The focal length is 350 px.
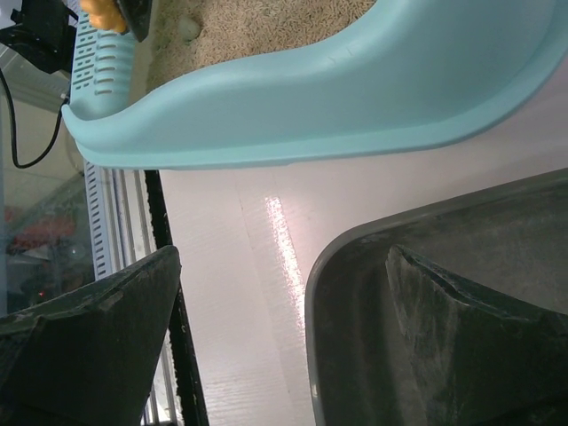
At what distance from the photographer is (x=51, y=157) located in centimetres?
59.5

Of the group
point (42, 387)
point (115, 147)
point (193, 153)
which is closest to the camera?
point (42, 387)

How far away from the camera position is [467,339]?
3.30 inches

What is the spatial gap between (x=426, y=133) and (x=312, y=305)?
0.468 feet

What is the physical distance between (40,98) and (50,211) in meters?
0.231

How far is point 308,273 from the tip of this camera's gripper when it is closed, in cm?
18.7

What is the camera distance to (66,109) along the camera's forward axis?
354 millimetres

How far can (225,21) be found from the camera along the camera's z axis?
16.25 inches

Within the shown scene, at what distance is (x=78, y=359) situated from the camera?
0.249 ft

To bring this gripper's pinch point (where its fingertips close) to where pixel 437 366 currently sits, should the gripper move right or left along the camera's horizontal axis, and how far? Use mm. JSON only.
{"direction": "right", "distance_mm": 46}

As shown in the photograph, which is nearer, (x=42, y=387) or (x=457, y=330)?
(x=42, y=387)

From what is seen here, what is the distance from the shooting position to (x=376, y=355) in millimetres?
286

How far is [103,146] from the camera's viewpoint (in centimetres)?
33.3

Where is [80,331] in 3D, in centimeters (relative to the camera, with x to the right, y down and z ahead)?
(-4.6, 2.6, 7.7)

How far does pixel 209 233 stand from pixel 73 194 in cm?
29.6

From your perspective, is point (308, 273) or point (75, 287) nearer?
point (308, 273)

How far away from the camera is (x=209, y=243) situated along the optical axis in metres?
0.397

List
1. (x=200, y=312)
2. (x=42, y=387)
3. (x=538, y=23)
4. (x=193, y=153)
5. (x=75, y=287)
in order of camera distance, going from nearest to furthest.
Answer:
1. (x=42, y=387)
2. (x=538, y=23)
3. (x=193, y=153)
4. (x=200, y=312)
5. (x=75, y=287)

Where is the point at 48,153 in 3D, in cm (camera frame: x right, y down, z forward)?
(-41.6, -10.4, 59.9)

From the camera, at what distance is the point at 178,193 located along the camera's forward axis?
43.0cm

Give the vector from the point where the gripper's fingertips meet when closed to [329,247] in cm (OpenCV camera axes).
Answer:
(3.4, 0.9, 10.7)

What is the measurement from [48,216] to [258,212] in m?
0.424

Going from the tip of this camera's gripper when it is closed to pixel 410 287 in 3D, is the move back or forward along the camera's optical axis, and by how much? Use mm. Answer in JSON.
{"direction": "back", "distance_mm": 28}

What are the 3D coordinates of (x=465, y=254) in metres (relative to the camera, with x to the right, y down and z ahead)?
(0.137, 0.032, 0.264)

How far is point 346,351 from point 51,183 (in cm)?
56.7

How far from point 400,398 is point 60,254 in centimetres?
52.9

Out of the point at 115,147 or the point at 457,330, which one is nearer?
the point at 457,330
